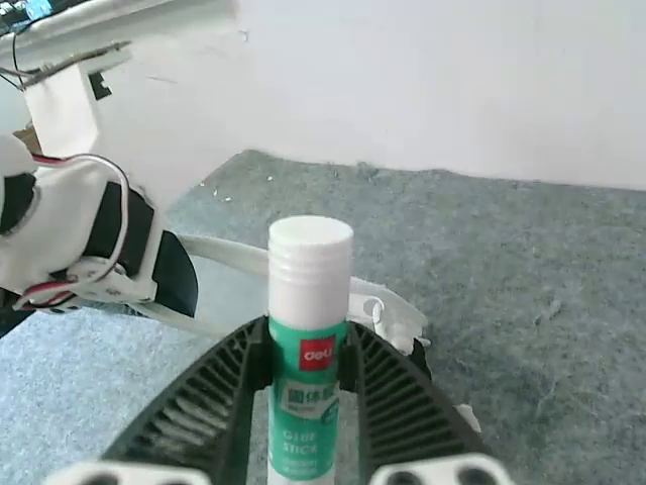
The spot at pixel (362,249) and the spot at pixel (619,93): which is further from the camera?
the spot at pixel (362,249)
Which one is closer up, the spot at pixel (118,270) or the spot at pixel (11,369)?
the spot at pixel (118,270)
Estimate depth: the spot at pixel (210,194). (in inches)
25.8 inches
depth of the spot at pixel (285,146)
(in inches)
25.9 inches
Is the spot at pixel (135,131) nearer than 50 inches to the camera or not?
yes
